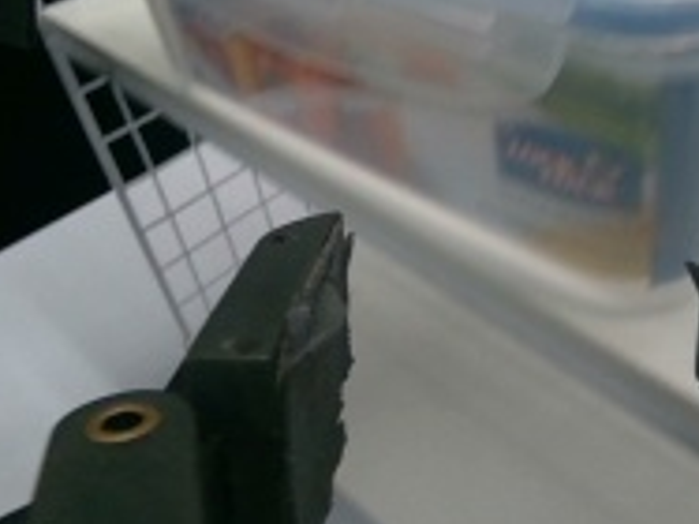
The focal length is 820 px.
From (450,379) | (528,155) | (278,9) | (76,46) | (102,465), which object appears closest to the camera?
(102,465)

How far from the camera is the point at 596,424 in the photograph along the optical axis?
0.35 m

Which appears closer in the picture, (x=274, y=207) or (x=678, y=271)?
(x=678, y=271)

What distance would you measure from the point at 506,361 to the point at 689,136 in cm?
27.9

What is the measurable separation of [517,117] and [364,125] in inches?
1.95

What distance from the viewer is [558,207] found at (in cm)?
14.9

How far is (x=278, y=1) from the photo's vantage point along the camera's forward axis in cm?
18.0

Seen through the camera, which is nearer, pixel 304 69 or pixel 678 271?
pixel 678 271

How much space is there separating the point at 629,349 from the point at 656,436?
22.0cm

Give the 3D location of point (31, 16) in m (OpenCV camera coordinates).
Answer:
(-0.094, -0.074, 0.256)

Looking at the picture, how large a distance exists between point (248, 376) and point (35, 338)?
1.510ft

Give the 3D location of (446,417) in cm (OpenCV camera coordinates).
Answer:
(4.6, 7.2, 37.7)

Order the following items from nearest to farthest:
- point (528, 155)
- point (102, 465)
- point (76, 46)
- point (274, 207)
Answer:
point (102, 465), point (528, 155), point (76, 46), point (274, 207)

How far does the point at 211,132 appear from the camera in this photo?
0.830 ft

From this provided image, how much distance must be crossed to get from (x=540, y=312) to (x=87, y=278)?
42.0 cm

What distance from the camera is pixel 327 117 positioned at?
19.7 centimetres

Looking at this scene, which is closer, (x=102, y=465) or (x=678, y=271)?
(x=102, y=465)

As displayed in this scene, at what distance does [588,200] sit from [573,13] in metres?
0.04

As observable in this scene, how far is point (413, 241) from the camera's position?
18.9 centimetres

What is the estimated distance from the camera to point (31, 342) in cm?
49.7

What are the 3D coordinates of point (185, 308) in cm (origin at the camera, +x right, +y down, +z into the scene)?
(-9.3, 2.7, 49.1)

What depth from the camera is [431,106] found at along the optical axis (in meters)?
0.16

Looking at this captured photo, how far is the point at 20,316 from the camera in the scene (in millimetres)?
516
